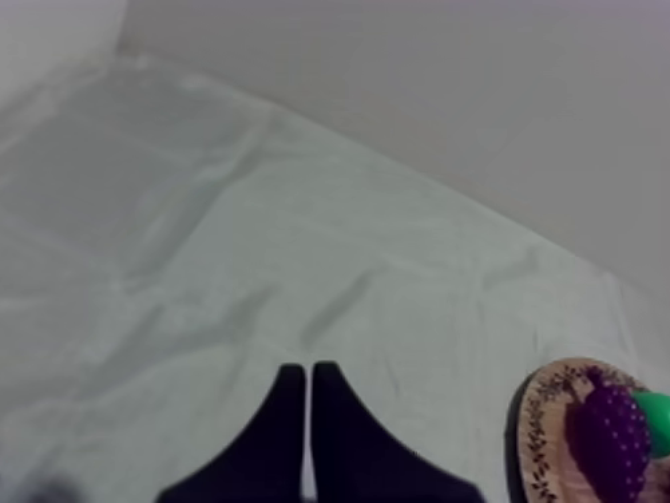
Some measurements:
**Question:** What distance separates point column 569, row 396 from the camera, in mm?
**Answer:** About 436 mm.

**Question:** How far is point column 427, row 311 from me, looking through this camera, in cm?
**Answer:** About 46.9 cm.

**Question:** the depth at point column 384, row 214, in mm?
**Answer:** About 567 mm.

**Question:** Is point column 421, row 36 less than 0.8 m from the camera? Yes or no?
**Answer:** Yes.

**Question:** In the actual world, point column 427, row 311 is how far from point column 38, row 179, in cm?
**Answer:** About 37.9 cm.

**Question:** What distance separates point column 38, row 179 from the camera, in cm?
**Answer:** About 41.4 cm.

